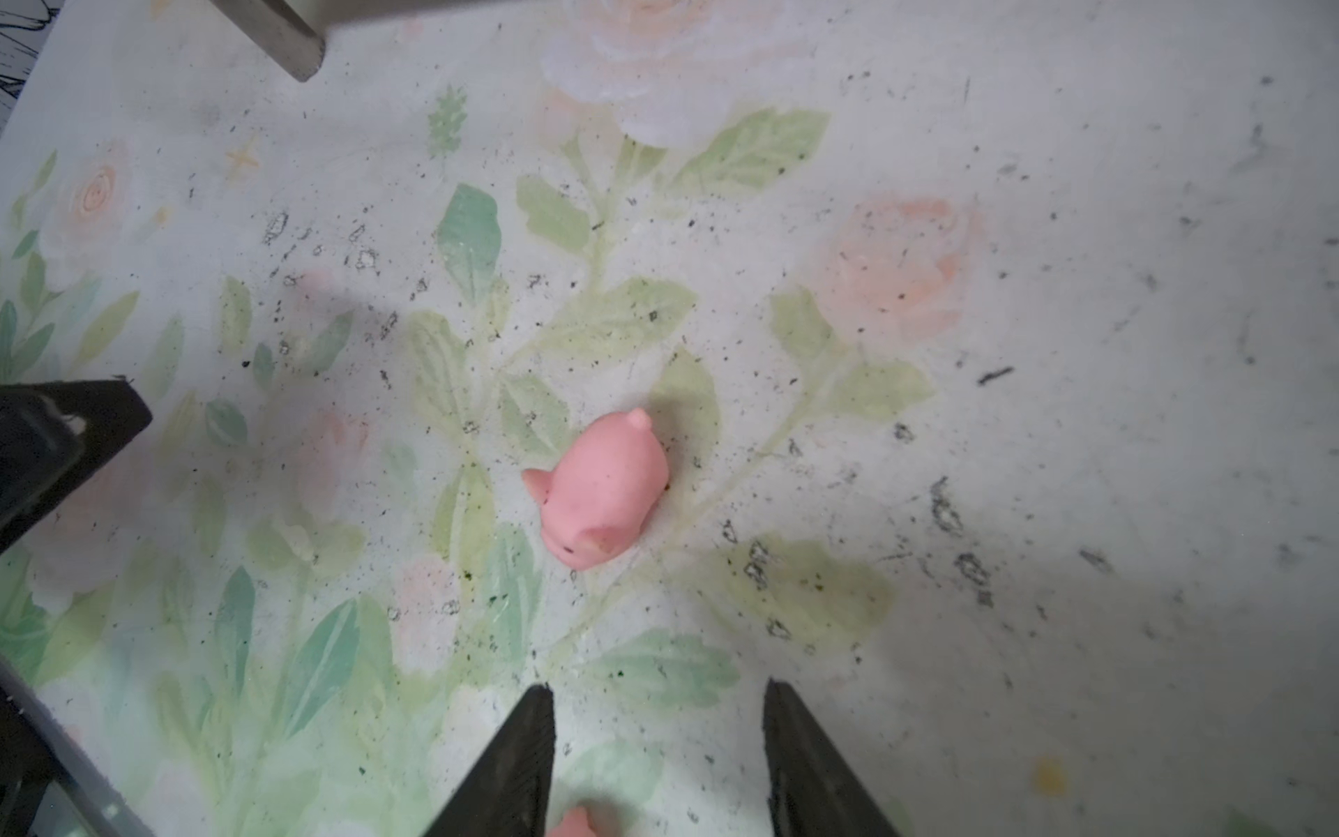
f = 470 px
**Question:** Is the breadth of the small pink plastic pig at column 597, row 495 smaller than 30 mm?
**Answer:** no

